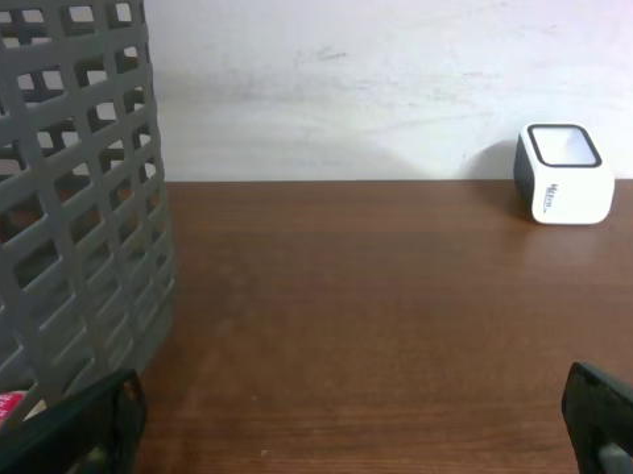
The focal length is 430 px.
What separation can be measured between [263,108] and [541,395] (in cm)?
48.2

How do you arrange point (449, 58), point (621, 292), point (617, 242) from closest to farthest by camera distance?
point (621, 292) → point (617, 242) → point (449, 58)

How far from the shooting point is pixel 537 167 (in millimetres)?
471

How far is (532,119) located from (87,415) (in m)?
0.618

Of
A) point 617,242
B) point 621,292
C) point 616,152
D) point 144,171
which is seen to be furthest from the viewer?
point 616,152

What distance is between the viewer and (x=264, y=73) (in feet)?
1.879

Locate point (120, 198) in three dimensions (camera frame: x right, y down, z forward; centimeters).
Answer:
(-11.7, -2.4, 27.0)

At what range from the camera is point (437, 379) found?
30.4cm

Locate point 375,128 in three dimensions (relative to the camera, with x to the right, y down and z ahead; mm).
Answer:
(83, -152, 593)

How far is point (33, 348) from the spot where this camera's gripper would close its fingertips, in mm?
173

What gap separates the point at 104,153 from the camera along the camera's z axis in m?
0.245

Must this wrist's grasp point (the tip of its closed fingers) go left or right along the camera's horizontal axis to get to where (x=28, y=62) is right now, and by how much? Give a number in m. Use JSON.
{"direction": "left", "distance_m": 0.123}

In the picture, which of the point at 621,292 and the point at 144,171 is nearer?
the point at 144,171

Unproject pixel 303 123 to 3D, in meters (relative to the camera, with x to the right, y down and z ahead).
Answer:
(-0.016, -0.159, 0.601)

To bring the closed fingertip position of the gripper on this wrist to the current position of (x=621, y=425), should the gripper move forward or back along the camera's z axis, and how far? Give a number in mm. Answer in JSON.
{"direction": "back", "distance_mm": 25}

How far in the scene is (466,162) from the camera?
60.2 centimetres

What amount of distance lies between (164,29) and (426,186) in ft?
1.309

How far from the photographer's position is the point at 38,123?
191 millimetres

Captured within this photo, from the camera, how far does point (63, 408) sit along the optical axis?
0.251 ft

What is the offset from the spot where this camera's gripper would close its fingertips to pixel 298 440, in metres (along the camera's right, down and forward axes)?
(-0.019, 0.095, 0.178)

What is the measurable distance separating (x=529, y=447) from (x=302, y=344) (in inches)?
6.97

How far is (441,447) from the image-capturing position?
25.9cm

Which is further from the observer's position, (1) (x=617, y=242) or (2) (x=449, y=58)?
(2) (x=449, y=58)

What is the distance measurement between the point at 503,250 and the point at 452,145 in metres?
0.208

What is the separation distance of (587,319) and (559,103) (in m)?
0.336

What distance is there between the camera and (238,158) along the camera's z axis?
2.095 ft
